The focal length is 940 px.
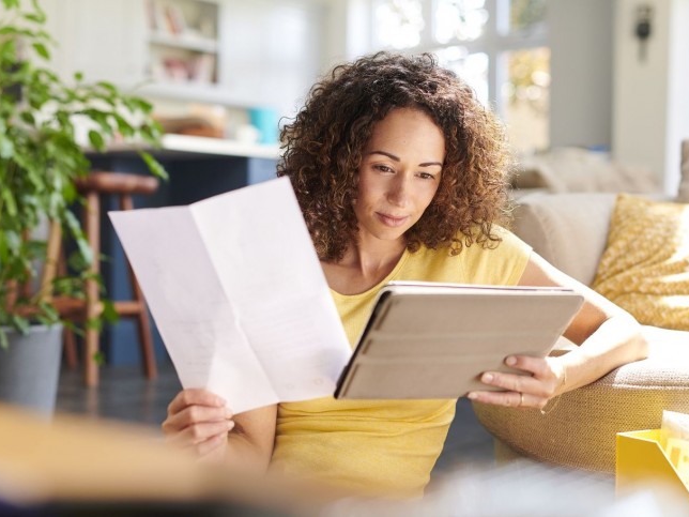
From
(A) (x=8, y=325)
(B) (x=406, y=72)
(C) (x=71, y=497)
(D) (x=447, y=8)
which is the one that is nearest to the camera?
(C) (x=71, y=497)

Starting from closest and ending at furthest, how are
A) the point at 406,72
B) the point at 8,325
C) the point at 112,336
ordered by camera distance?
the point at 406,72
the point at 8,325
the point at 112,336

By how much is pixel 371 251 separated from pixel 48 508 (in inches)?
48.1

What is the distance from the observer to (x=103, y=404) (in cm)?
351

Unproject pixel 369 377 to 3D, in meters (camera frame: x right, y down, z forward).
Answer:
(0.03, 0.12, 0.96)

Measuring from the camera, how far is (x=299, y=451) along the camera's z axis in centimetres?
132

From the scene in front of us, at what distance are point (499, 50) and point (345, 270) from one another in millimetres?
6404

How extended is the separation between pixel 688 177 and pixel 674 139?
12.7ft

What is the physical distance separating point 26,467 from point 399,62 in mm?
1281

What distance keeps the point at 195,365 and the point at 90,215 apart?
305 centimetres

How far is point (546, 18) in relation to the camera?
23.3 feet

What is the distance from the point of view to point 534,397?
3.68 ft

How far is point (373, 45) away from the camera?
27.6 ft

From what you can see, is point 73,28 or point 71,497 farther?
point 73,28

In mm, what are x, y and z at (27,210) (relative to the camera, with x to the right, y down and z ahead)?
(-886, -135, 2620)

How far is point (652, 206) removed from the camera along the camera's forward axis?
7.26ft

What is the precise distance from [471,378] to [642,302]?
1089mm

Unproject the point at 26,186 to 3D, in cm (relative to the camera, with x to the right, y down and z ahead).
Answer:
(-89, -20, 262)

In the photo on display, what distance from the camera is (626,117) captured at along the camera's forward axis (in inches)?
242

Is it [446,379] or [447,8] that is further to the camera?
[447,8]

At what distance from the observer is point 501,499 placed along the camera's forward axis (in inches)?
11.4

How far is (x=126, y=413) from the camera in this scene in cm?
333

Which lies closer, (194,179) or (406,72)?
(406,72)
